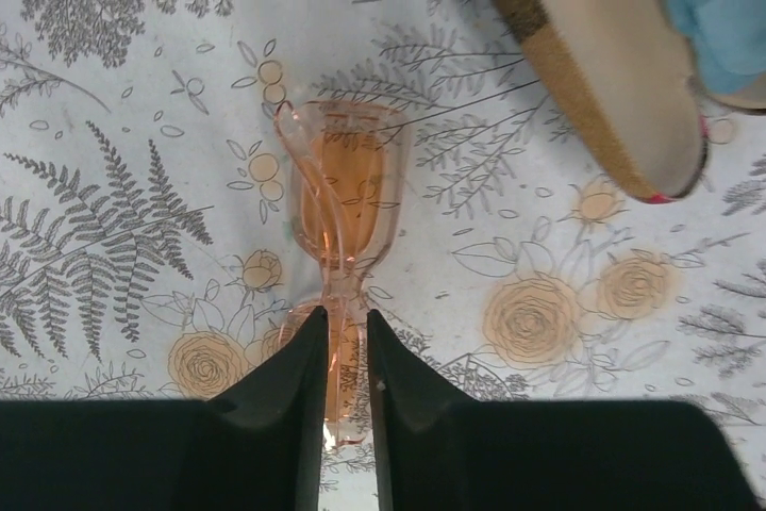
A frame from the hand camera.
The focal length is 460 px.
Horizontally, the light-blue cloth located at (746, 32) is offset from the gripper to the right.
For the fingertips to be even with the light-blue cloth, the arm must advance 7.0 cm.
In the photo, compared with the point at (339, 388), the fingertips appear higher.
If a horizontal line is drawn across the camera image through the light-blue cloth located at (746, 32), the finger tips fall below it.
